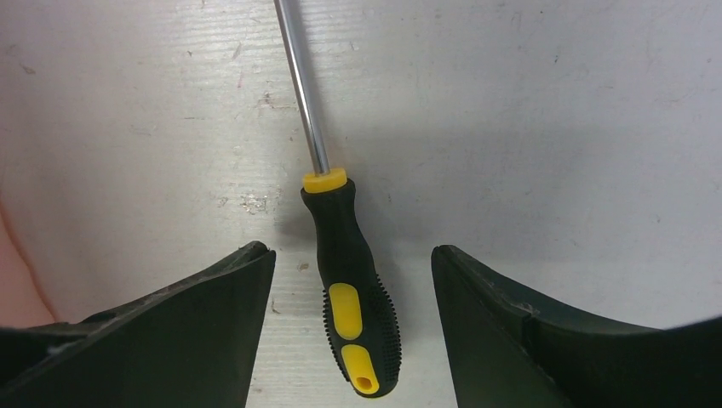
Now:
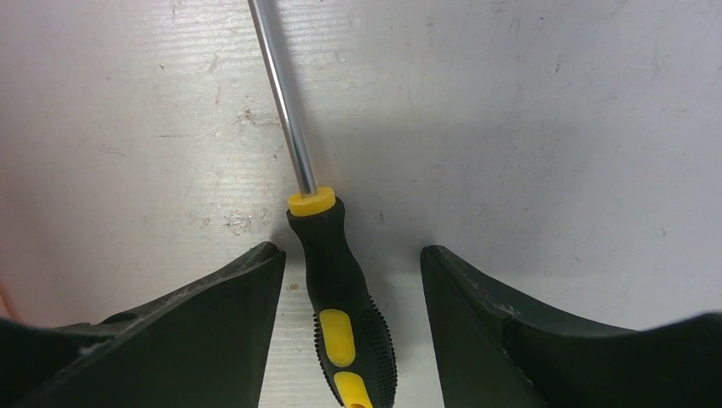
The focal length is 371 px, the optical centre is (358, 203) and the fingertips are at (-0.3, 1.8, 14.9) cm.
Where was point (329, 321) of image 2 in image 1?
[338, 295]
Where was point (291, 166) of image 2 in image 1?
[306, 147]
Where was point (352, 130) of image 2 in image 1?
[364, 115]
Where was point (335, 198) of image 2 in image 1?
[347, 178]
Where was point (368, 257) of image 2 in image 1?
[376, 237]
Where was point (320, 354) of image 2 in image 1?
[328, 328]
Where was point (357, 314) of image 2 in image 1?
[364, 289]
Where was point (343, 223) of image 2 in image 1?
[353, 202]
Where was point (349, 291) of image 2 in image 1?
[358, 266]
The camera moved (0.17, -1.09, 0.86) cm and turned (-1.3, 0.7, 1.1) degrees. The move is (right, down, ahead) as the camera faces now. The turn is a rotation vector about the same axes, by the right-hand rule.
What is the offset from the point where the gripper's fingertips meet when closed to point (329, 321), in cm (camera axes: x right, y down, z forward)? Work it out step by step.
In image 1: (338, 295)
Lens distortion: small
Corrected for the turn = (338, 295) rotated by (1.3, -0.7, -1.1) degrees = (335, 287)
Parallax in y = 287 - 321 = -34 px
Pixels from centre = 287 - 203 = 84 px
Depth = (focal length · move down - pixels from centre · move ahead) / parallax = (371 · (-1.09) - 84 · 0.86) / (-34) = (-404.39 - 72.24) / (-34) = -476.63 / (-34) = 14.0 cm
Right of the camera = (x - centre x) · depth / focal length = (329 - 358) · 14.0 / 371 = -1.1 cm
Down from the camera = (y - centre y) · depth / focal length = (321 - 203) · 14.0 / 371 = 4.5 cm
From the fingertips = (right, down, depth) - fingertips = (-1.1, 4.5, 14.0) - (-0.3, 1.8, 14.9) = (-0.8, 2.7, -0.9) cm
If I closed now, would that point be between the fingertips? maybe
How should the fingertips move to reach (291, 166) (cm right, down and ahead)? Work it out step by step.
In image 1: (306, 147)
Lens distortion: small
Corrected for the turn = (306, 147) rotated by (1.3, -0.7, -1.1) degrees = (300, 139)
Parallax in y = 139 - 166 = -27 px
Pixels from centre = 139 - 203 = -64 px
Depth = (focal length · move down - pixels from centre · move ahead) / parallax = (371 · (-1.09) - (-64) · 0.86) / (-27) = (-404.39 - (-55.04)) / (-27) = -349.35 / (-27) = 12.9 cm
Right of the camera = (x - centre x) · depth / focal length = (291 - 358) · 12.9 / 371 = -2.3 cm
Down from the camera = (y - centre y) · depth / focal length = (166 - 203) · 12.9 / 371 = -1.3 cm
From the fingertips = (right, down, depth) - fingertips = (-2.3, -1.3, 12.9) - (-0.3, 1.8, 14.9) = (-2.0, -3.1, -2.0) cm
If I closed now, would that point be between the fingertips? no
